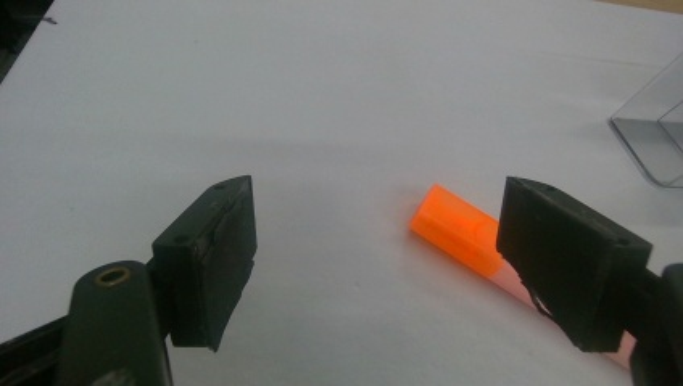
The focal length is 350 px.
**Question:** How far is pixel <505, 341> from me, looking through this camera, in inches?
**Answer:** About 5.5 inches from the camera.

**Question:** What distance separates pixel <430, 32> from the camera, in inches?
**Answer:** Roughly 10.2 inches.

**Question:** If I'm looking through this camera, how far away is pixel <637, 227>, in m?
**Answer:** Estimated at 0.188 metres.

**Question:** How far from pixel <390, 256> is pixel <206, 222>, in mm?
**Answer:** The distance is about 95 millimetres.

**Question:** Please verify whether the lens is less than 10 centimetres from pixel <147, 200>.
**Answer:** No.

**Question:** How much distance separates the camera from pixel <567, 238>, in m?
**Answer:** Looks like 0.074 metres.

